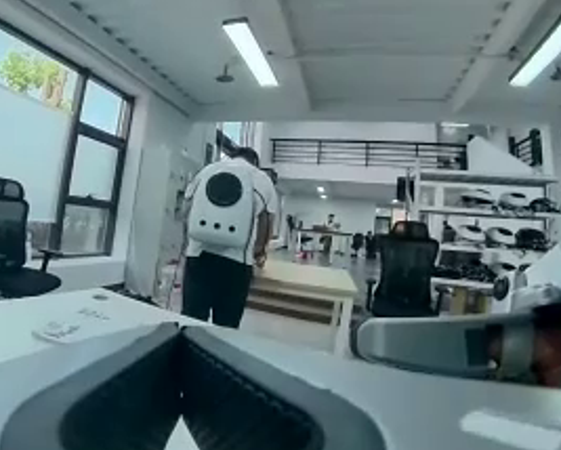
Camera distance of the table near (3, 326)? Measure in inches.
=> It's about 20.7 in away.
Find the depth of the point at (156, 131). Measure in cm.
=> Roughly 394.3 cm from the viewpoint.
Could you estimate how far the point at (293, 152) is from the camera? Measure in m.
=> Roughly 5.441 m from the viewpoint.
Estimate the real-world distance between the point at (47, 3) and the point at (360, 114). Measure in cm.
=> It comes to 404.6 cm.
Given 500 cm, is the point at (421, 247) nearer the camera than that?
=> yep
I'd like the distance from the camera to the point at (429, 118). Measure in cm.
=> Somewhere near 421.7 cm.
